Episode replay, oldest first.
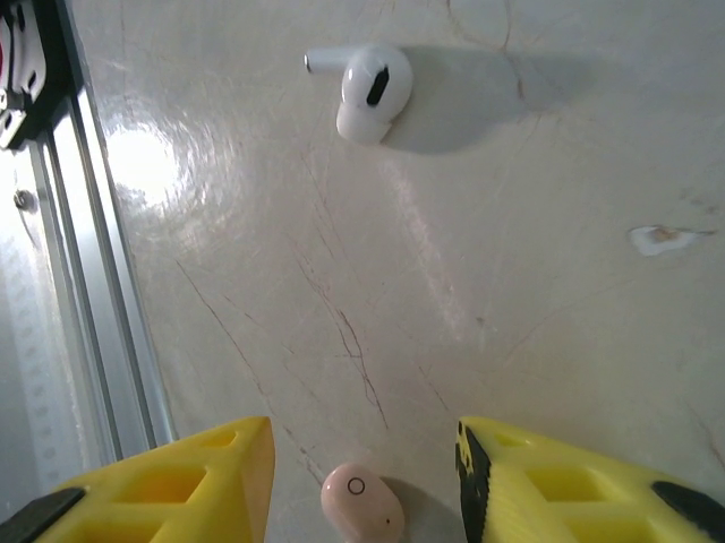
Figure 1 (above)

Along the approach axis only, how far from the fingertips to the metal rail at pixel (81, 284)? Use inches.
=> 4.6 inches.
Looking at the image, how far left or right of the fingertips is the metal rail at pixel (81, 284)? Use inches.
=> 5.2 inches to the left.
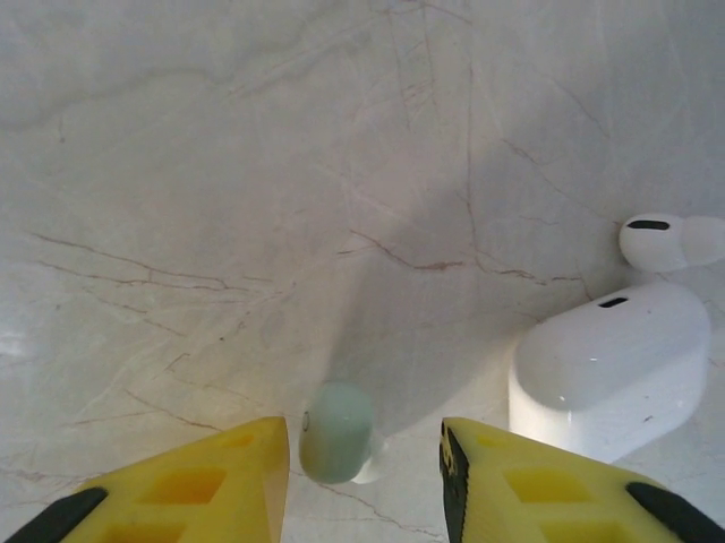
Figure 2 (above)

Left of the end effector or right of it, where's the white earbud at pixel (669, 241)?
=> Right.
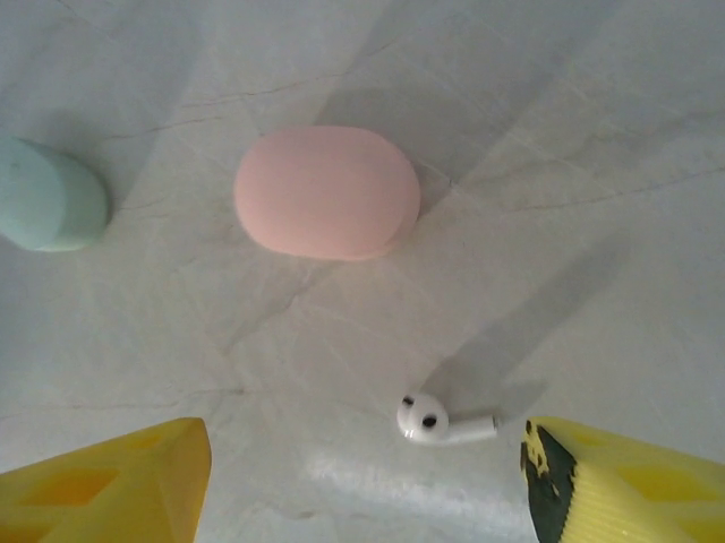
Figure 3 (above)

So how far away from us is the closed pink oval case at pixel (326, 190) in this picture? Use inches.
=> 5.3 inches.
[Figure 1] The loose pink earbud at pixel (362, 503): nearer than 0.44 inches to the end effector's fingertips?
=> No.
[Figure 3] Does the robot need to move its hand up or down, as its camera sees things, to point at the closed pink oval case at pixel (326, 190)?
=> Up.
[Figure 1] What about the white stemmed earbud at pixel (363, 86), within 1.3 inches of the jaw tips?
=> No.
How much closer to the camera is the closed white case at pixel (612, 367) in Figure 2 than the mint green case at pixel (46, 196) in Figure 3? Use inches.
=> 2.9 inches.
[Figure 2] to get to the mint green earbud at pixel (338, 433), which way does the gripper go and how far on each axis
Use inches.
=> 0.2 inches to the left, 0.1 inches up and 0.0 inches forward.
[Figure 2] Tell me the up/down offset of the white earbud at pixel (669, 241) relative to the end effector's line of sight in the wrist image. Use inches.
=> 1.2 inches up.
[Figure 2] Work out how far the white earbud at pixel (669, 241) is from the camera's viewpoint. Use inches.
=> 4.3 inches.
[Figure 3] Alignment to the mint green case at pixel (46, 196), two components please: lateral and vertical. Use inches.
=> 5.0 inches to the left and 0.9 inches up.
